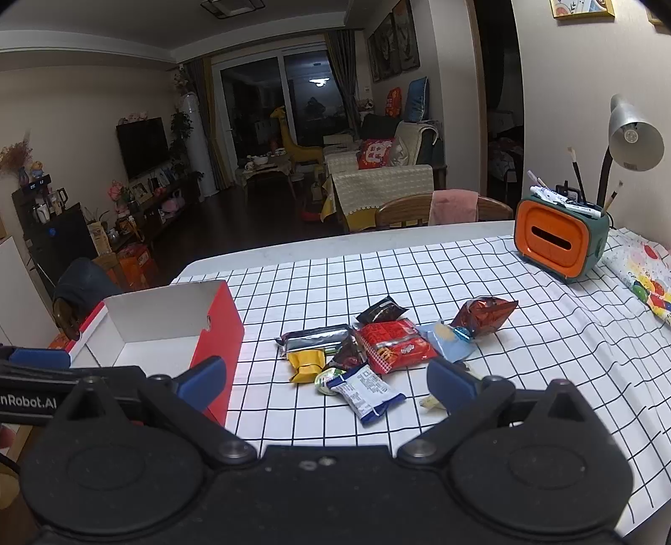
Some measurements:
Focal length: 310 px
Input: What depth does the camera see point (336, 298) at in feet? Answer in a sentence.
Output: That's 1.9 ft.
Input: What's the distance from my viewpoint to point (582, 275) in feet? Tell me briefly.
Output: 1.6 ft, roughly.
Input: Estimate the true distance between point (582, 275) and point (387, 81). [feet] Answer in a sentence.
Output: My estimate is 12.0 ft.
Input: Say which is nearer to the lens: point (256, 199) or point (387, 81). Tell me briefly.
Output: Point (387, 81), I think.
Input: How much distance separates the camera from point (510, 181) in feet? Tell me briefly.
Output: About 10.5 ft from the camera.
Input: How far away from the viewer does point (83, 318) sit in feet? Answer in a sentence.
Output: It's roughly 2.7 ft from the lens.
